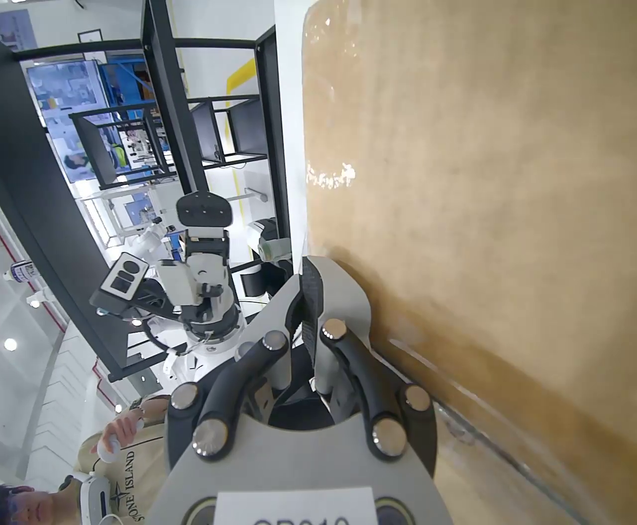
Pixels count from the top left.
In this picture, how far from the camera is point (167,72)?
0.42 m
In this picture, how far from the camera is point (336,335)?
0.08 m
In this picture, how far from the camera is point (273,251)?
0.96 m
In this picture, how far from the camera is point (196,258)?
0.26 m
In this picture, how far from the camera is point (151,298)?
0.29 m
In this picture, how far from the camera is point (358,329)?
0.09 m
